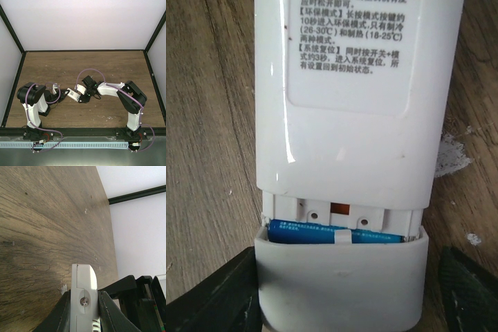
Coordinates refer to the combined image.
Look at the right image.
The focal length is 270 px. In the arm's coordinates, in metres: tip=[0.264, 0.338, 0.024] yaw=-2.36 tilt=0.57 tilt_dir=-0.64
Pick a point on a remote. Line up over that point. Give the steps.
Remote: pixel (352, 63)
Where the gripper would land: (363, 263)
Offset right in the picture ~ 0.000 m
Offset up in the picture ~ 0.056 m
Picture right, in the arm's axes = (cos(yaw), sin(yaw)) = (cos(-2.36), sin(-2.36)) = (-0.710, -0.704)
Picture up, in the arm's axes = (-sin(yaw), cos(yaw)) = (0.704, -0.710)
Move = offset right * picture right + offset up * picture up = 0.000 * (-0.710, -0.704) + 0.056 * (0.704, -0.710) = (0.039, -0.040) m
Goal = tip + move = (0.264, 0.338) + (0.039, -0.040) = (0.303, 0.298) m
Distance to move = sqrt(0.039**2 + (-0.040)**2) = 0.056 m
Lined up already (within 0.02 m)? 0.056 >= 0.02, so no
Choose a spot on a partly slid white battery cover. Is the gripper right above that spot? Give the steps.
Partly slid white battery cover: pixel (339, 283)
Where the gripper would land: (363, 263)
Offset right in the picture ~ -0.005 m
Offset up in the picture ~ -0.002 m
Picture right, in the arm's axes = (cos(yaw), sin(yaw)) = (cos(-2.36), sin(-2.36)) = (-0.710, -0.704)
Picture up, in the arm's axes = (-sin(yaw), cos(yaw)) = (0.704, -0.710)
Move = offset right * picture right + offset up * picture up = -0.005 * (-0.710, -0.704) + (-0.002) * (0.704, -0.710) = (0.002, 0.005) m
Goal = tip + move = (0.264, 0.338) + (0.002, 0.005) = (0.266, 0.343) m
Distance to move = sqrt(0.002**2 + 0.005**2) = 0.005 m
Lined up (within 0.02 m)? 0.005 < 0.02, so yes
